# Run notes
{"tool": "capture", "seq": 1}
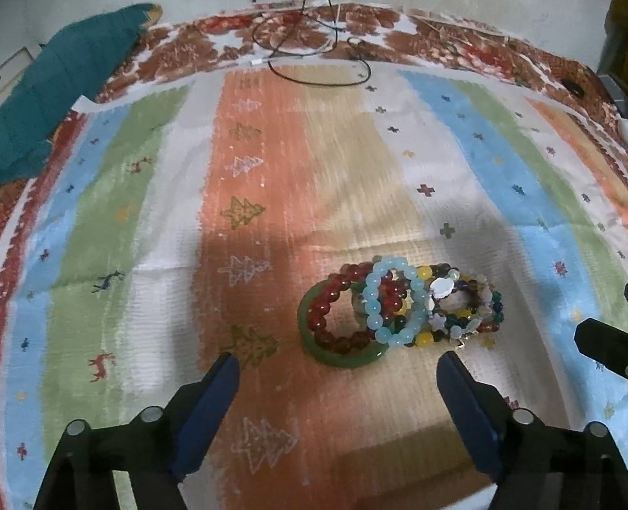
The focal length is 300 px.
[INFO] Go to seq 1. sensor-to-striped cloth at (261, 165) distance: 12.1 inches
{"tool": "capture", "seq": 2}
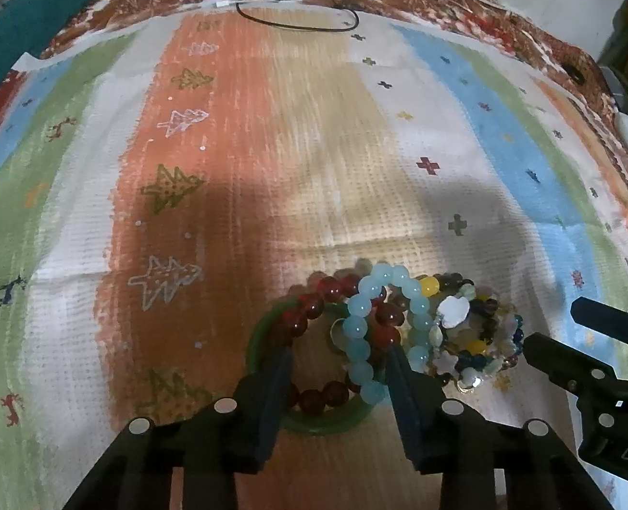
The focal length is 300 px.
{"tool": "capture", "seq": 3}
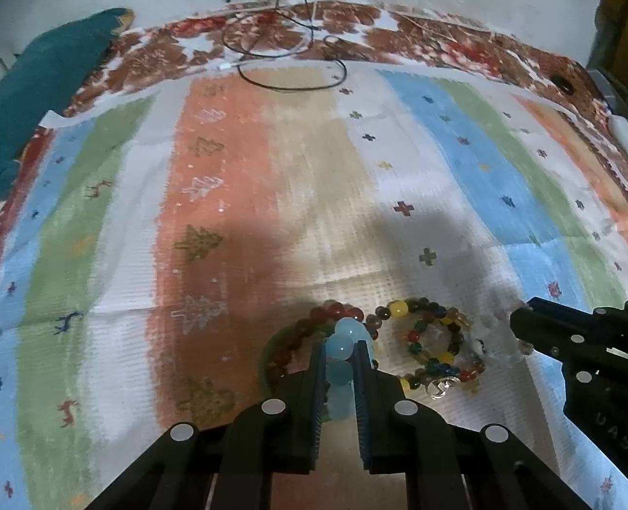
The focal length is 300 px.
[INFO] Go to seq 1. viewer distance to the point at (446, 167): 12.4 inches
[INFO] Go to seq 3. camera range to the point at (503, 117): 16.4 inches
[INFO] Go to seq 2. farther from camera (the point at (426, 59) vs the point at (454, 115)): the point at (426, 59)
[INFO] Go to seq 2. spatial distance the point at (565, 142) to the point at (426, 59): 10.2 inches
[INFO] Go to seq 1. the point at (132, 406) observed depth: 6.7 inches
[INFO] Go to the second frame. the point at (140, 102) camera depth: 8.0 inches
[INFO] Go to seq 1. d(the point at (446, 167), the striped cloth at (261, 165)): 8.3 inches
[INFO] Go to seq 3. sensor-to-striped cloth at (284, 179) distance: 11.1 inches
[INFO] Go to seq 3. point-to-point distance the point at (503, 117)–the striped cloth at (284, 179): 16.9 inches
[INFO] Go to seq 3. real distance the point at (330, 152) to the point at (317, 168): 1.2 inches
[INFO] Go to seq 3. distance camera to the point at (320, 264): 9.2 inches
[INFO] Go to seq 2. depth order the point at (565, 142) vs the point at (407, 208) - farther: the point at (565, 142)
